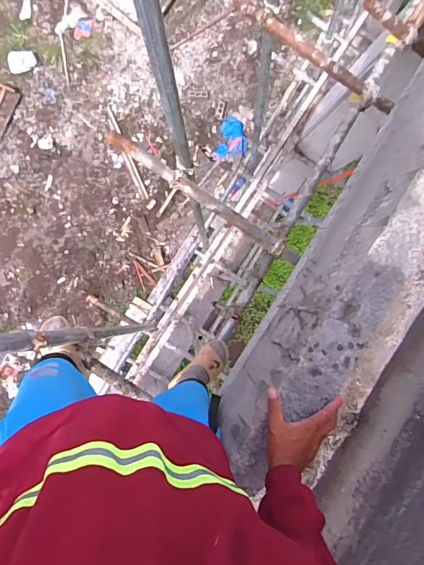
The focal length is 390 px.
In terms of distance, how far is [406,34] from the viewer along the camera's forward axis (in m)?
1.474

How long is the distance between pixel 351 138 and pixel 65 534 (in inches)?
111.80

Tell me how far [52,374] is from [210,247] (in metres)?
2.199

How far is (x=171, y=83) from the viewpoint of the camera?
915 mm

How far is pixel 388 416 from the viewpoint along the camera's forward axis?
917 millimetres

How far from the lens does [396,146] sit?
860 millimetres

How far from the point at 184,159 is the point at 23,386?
2.880 feet

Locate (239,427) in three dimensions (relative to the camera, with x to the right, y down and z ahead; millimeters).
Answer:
(54, 280, 751)

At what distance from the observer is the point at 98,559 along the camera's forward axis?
0.870 ft

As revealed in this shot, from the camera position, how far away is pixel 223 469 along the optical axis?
0.651 metres

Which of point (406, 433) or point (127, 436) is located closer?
point (127, 436)

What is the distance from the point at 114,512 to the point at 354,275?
1.812 feet

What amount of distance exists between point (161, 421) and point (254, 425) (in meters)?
0.215

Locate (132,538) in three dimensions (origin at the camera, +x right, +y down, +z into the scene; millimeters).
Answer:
(-58, 187, 283)

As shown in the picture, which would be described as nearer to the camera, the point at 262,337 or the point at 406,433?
the point at 406,433

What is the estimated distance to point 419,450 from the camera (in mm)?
770

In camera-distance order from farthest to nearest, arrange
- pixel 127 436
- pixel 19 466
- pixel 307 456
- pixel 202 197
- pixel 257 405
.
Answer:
1. pixel 202 197
2. pixel 257 405
3. pixel 307 456
4. pixel 19 466
5. pixel 127 436

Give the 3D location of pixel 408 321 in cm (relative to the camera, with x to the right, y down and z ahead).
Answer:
(52.4, 10.5, 103.9)

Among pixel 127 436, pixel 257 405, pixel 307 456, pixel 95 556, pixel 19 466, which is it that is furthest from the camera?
pixel 257 405

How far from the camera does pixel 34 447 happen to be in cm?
52.3

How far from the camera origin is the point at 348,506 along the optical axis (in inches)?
33.57

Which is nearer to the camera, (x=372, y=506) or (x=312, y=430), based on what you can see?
(x=312, y=430)

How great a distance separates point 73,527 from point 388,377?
910 mm
